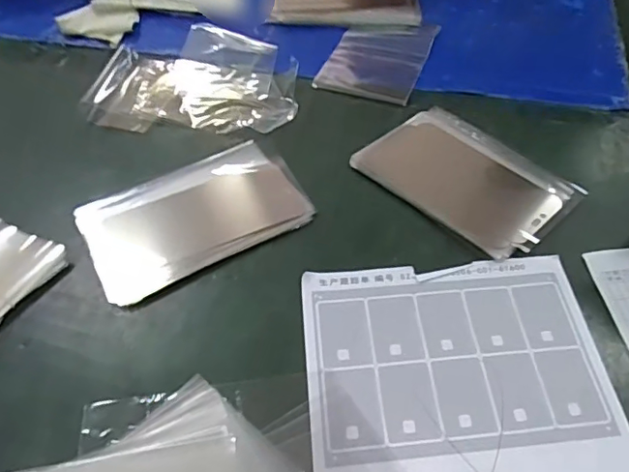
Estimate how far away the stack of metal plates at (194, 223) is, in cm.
45.0
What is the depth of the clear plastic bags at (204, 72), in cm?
56.6
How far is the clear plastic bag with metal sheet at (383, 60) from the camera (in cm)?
60.0
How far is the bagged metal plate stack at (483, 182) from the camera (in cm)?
48.9
